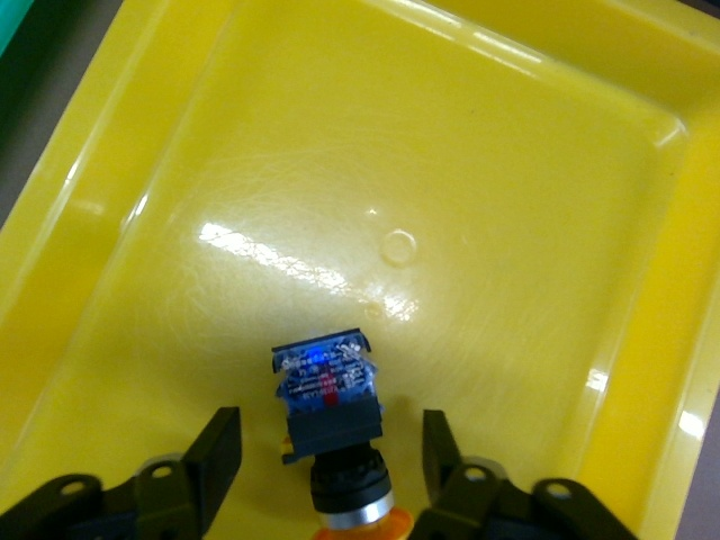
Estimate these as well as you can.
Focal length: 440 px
Quick one: depth of the point at (185,280) (cm)?
=> 17.8 centimeters.
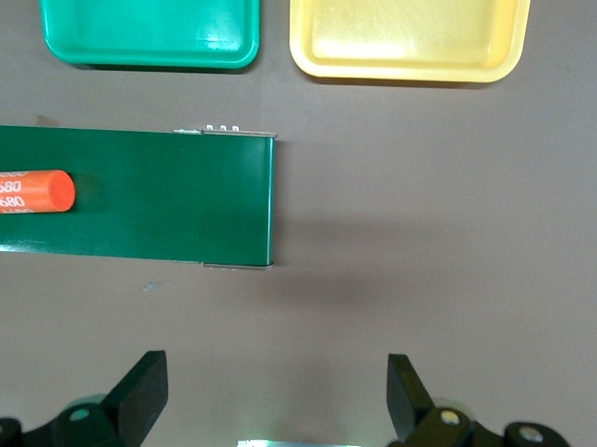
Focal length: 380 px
Quick one: depth of the point at (160,156) (cm)?
=> 42.3 centimeters.
